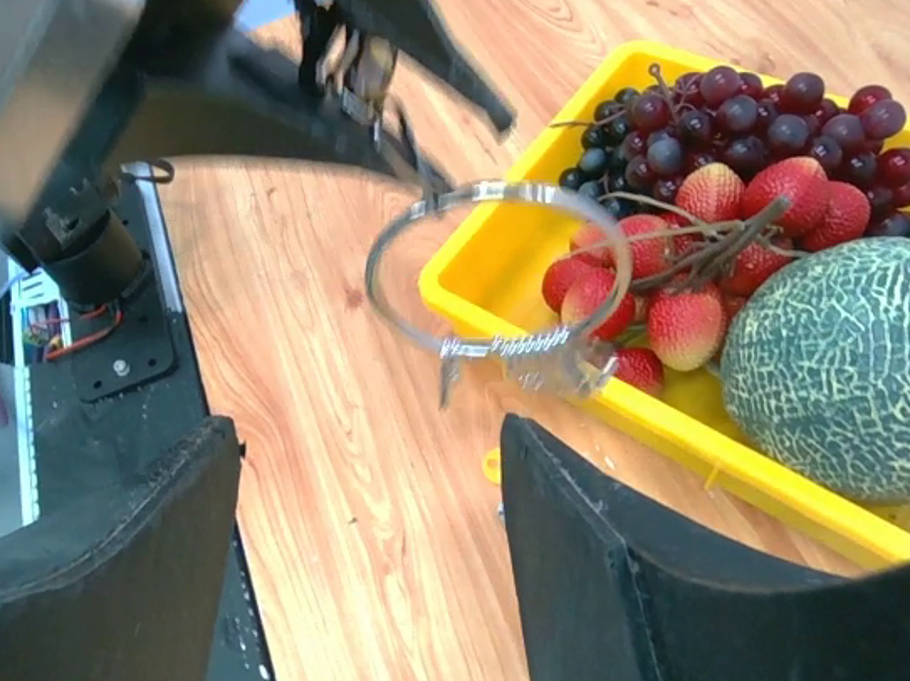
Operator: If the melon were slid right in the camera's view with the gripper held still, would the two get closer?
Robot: No
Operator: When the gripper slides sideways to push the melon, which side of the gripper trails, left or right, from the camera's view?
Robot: Left
